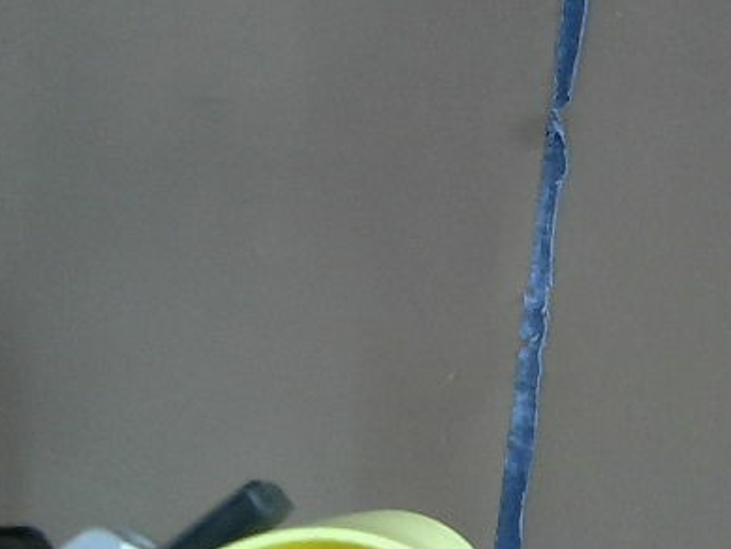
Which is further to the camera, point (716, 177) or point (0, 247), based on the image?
point (0, 247)

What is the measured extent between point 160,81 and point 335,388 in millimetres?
142

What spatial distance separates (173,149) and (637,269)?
0.190m

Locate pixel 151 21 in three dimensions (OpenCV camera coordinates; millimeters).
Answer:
(-86, -102, 354)

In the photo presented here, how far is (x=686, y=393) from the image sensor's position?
281mm

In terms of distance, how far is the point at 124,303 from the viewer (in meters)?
0.380

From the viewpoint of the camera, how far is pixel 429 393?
0.323m

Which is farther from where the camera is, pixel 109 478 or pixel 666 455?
pixel 109 478

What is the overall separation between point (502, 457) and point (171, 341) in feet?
0.485

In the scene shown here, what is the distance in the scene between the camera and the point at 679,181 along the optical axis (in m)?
0.273

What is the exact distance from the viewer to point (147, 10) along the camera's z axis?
355mm

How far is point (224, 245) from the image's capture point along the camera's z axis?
35.4 cm

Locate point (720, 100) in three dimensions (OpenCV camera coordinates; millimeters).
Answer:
(111, -55, 264)

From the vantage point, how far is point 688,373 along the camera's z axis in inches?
11.03

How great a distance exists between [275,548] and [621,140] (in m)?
0.171

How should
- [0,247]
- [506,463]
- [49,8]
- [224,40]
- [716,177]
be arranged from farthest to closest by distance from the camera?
[0,247] > [49,8] > [224,40] > [506,463] > [716,177]

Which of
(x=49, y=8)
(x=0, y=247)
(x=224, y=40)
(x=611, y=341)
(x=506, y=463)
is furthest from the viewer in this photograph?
(x=0, y=247)

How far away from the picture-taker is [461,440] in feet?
1.049

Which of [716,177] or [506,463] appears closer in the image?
[716,177]

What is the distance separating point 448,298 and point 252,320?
0.085 m

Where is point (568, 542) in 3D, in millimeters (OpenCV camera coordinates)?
(72, 95, 307)

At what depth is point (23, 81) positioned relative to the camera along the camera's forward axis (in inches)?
15.29

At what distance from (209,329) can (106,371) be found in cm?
5.9
